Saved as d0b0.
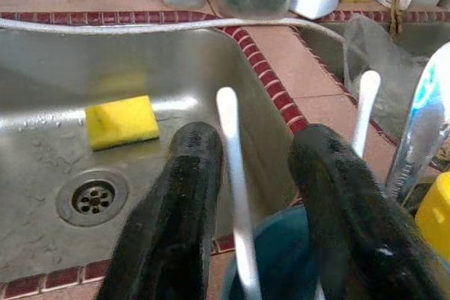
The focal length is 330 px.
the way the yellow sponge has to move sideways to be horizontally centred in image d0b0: right.
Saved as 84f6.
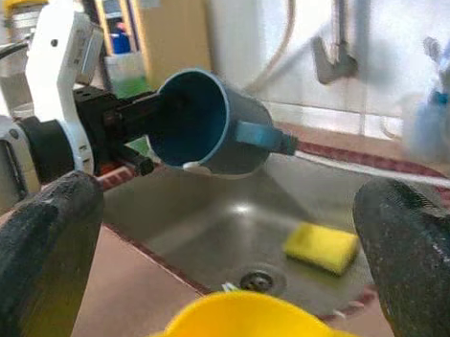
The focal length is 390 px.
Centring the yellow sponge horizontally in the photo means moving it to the left.
